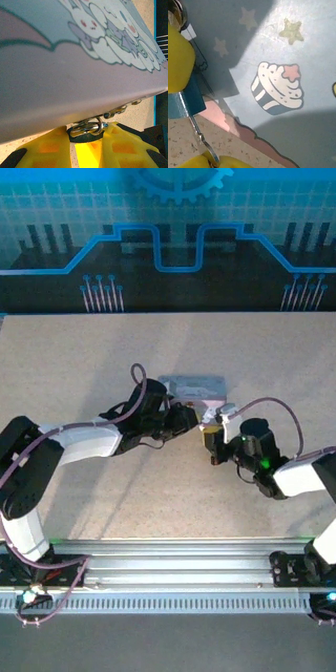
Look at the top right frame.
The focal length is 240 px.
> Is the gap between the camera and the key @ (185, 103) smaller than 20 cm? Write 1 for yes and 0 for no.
1
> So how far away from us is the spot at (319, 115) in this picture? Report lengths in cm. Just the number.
7.9
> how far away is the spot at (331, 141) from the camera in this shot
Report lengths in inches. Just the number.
3.2
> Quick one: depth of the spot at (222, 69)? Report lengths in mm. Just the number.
87
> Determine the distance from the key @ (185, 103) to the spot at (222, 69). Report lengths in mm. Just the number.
18
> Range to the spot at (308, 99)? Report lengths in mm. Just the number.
78
